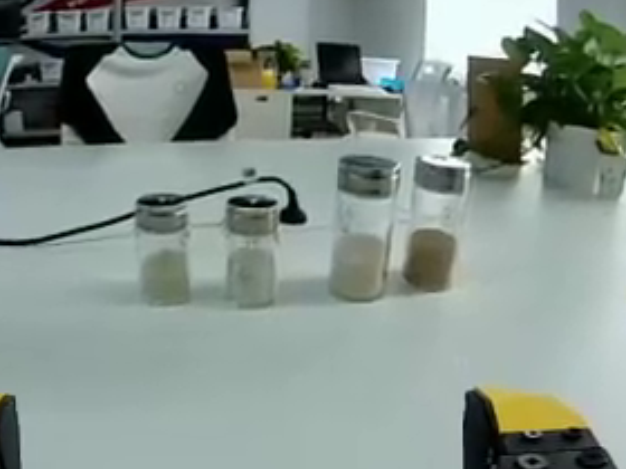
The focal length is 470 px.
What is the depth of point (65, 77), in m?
1.151
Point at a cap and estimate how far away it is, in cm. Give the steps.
Pixel: (367, 175)
Edges: (338, 175), (399, 175)
Span in the image = 399 - 338 = 61 px
Physical span ~ 5.3 cm
Distance = focal length * physical span / span in the image = 470 * 5.3 / 61 = 40.8 cm
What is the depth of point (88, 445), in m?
0.234
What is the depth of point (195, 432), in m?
0.253
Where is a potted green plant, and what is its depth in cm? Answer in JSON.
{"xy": [580, 94], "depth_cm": 71.7}
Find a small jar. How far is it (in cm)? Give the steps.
Pixel: (164, 217)
Edges: (162, 195), (162, 304)
Span in the image = 304 - 195 = 109 px
Physical span ~ 9.6 cm
Distance = focal length * physical span / span in the image = 470 * 9.6 / 109 = 41.4 cm
